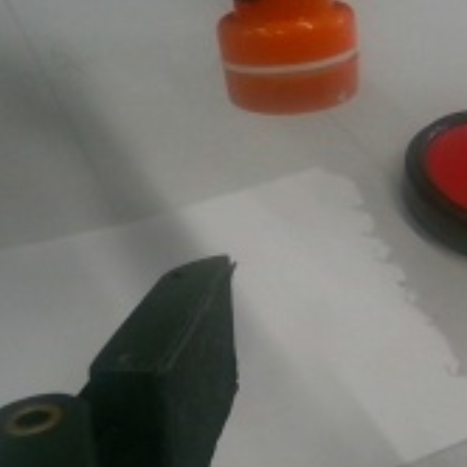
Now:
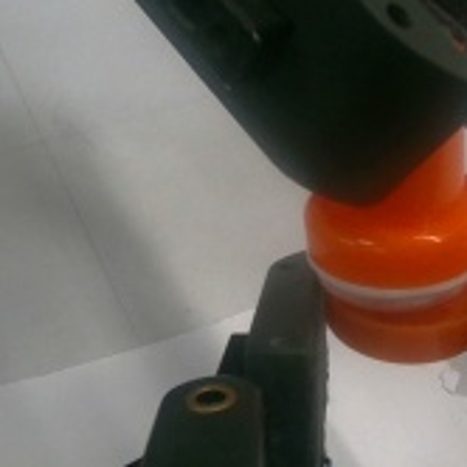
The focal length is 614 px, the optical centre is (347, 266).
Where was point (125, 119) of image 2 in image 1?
[114, 54]
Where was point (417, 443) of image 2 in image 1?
[348, 299]
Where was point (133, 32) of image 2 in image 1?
out of view
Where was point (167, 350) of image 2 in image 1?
[141, 228]
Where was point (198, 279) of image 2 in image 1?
[171, 177]
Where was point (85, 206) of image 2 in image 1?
[76, 121]
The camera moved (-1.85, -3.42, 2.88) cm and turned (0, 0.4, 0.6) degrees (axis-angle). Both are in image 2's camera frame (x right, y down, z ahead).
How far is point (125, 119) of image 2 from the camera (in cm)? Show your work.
Match in image 1: (114, 54)
Lens distortion: small
With the camera's turn undone = (114, 54) rotated by (0, -0.4, -0.6) degrees = (107, 56)
Shift in y = 56 − 119 = -63 px
Pixels from centre = 56 − 266 = -210 px
Depth = (focal length × move down − pixels from centre × move ahead) ÷ shift = (614 × (-3.42) − (-210) × 2.88) ÷ (-63) = (-2099.88 − (-604.8)) ÷ (-63) = -1495.08 ÷ (-63) = 23.7 cm
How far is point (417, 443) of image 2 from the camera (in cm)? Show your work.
Match in image 1: (348, 299)
Lens distortion: small
With the camera's turn undone = (348, 299) rotated by (0, -0.4, -0.6) degrees = (344, 299)
Shift in y = 299 − 443 = -144 px
Pixels from centre = 299 − 266 = 33 px
Depth = (focal length × move down − pixels from centre × move ahead) ÷ shift = (614 × (-3.42) − 33 × 2.88) ÷ (-144) = (-2099.88 − 95.04) ÷ (-144) = -2194.92 ÷ (-144) = 15.2 cm
